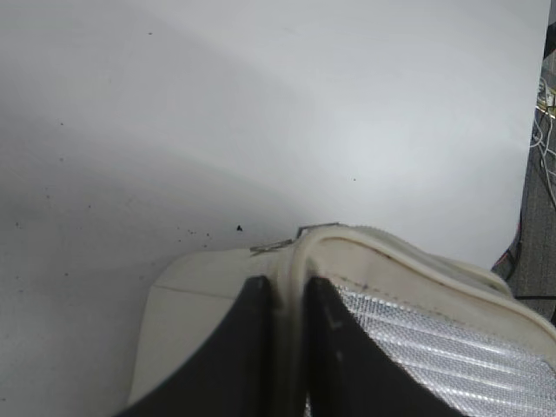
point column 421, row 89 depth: 34.5 cm
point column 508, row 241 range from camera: 35.6 cm
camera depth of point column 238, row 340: 8.4 cm
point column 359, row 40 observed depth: 32.8 cm
